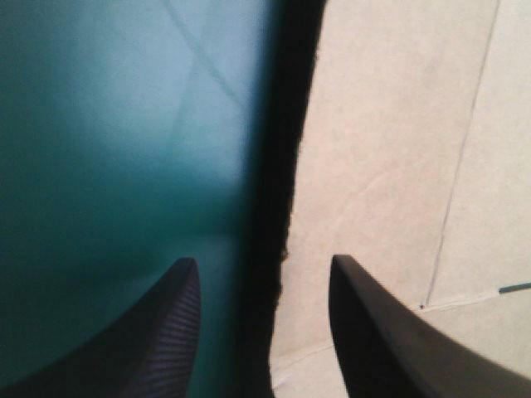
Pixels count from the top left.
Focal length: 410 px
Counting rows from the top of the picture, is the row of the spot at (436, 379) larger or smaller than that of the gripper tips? larger
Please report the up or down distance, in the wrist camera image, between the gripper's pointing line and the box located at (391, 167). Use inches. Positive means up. +0.6
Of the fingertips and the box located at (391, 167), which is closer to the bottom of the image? the fingertips
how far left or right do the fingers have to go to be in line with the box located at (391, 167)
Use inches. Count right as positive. +2.1
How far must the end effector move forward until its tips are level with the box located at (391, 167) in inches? 2.3
